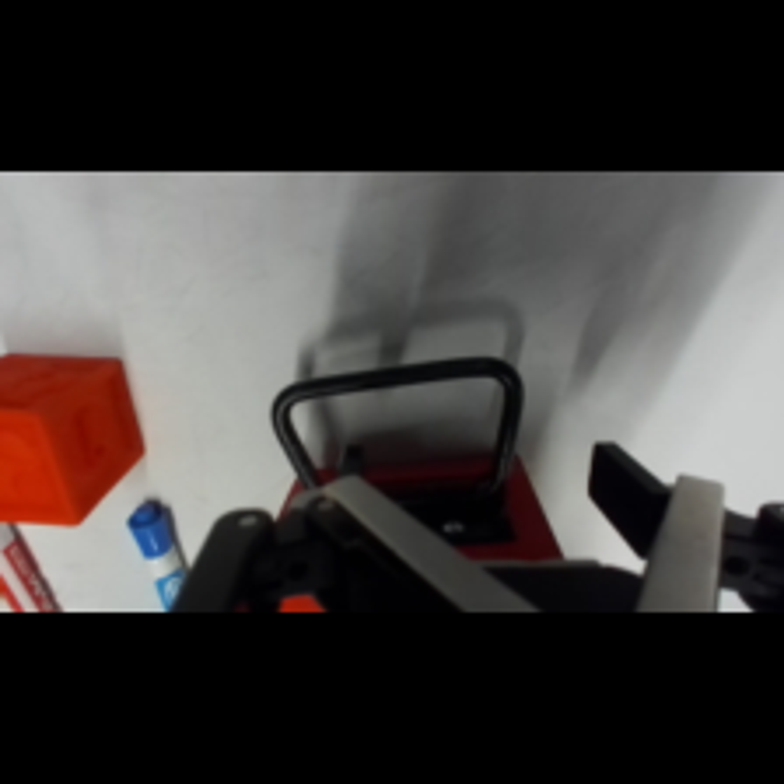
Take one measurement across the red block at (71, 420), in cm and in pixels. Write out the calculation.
True span ≈ 7.4 cm
Endpoints: (71, 358), (71, 523)
Span in the image = 523 − 358 = 165 px
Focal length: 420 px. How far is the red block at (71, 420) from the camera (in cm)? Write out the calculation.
Distance from the camera = focal length × true span ÷ span in the image = 420 × 7.4 ÷ 165 = 18.8 cm
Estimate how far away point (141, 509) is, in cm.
23.6
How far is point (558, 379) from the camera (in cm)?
20.3
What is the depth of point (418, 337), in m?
0.195
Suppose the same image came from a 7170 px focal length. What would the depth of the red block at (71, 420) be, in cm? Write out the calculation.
Distance from the camera = focal length × true span ÷ span in the image = 7170 × 7.4 ÷ 165 = 321.6 cm
